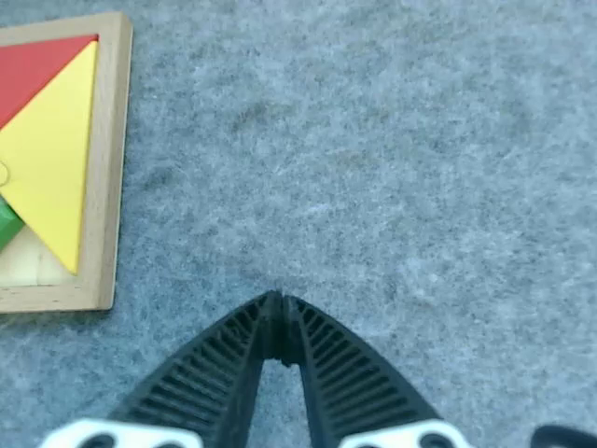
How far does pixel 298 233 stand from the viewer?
0.149 meters

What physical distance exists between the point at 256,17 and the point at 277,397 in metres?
0.145

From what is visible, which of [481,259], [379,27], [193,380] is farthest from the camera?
[379,27]

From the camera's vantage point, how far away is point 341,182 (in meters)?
0.151

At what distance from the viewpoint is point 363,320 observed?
0.140 m

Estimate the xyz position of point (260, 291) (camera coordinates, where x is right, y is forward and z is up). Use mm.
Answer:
(-17, 146, -23)

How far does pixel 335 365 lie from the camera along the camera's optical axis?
0.097 metres

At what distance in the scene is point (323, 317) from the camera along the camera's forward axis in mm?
113

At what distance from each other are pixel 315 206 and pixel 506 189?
0.065 m

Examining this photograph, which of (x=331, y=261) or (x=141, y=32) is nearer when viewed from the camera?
(x=331, y=261)

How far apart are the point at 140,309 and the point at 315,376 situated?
0.276ft

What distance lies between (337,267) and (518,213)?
6.3 cm

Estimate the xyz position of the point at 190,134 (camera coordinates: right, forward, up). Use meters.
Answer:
(-0.046, 0.164, 0.035)

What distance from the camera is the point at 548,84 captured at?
0.485 feet

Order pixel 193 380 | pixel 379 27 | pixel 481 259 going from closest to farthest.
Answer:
pixel 193 380
pixel 481 259
pixel 379 27

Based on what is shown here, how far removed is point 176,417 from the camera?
3.27 inches

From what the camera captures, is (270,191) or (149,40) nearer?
(270,191)

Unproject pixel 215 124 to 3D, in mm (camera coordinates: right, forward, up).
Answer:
(-36, 163, 39)

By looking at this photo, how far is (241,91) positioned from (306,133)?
0.032 metres

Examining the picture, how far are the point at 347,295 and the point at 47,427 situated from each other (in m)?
0.114

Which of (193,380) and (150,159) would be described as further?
(150,159)

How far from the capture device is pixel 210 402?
0.284ft

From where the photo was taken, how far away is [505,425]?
0.417ft
